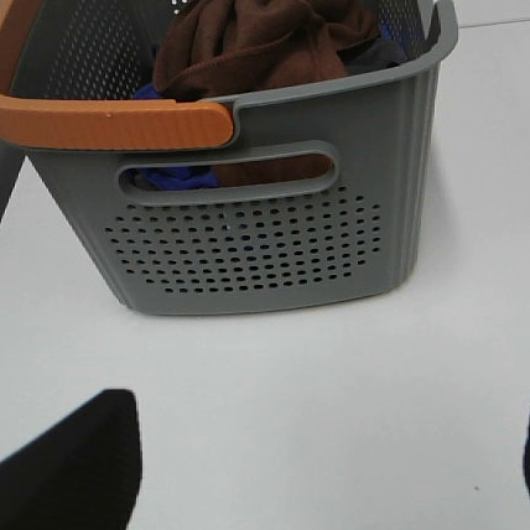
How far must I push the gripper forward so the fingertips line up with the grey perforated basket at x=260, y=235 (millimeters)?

263

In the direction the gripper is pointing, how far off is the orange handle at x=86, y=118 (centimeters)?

20.9

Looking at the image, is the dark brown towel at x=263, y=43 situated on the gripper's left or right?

left

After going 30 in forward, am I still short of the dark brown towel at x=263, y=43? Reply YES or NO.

NO

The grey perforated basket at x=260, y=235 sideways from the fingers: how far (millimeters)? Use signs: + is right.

-41

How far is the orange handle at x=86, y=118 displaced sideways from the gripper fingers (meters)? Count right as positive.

-0.118

